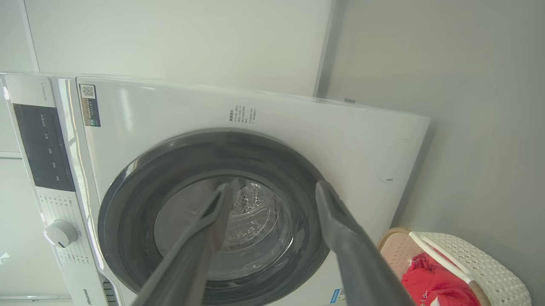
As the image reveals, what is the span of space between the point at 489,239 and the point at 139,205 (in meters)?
0.65

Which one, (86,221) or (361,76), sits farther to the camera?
(361,76)

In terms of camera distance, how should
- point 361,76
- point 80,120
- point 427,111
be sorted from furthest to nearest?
point 361,76, point 427,111, point 80,120

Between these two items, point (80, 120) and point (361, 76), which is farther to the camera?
point (361, 76)

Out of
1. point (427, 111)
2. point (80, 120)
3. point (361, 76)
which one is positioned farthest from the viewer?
point (361, 76)

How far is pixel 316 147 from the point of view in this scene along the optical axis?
1.394 feet

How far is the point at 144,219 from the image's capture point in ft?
1.32

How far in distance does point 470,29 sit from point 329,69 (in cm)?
54.0

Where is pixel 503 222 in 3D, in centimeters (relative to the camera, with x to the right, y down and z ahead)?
(40.4, 9.2, 34.5)

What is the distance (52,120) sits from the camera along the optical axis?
13.83 inches

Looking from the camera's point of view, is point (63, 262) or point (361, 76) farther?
point (361, 76)

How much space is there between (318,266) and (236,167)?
326 mm

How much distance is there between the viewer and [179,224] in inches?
18.10

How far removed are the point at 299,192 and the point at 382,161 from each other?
0.721 ft

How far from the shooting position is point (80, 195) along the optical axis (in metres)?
0.40

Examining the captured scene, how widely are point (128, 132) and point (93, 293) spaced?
1.449ft

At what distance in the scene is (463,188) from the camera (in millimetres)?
410

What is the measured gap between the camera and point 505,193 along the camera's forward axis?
0.34 metres

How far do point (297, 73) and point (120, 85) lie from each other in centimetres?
67.3

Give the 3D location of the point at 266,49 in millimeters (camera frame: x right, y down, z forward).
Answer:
(-22, -458, 790)

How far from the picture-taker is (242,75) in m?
0.81

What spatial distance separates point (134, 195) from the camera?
0.37 m

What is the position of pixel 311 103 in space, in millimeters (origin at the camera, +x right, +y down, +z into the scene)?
(72, -124, 390)
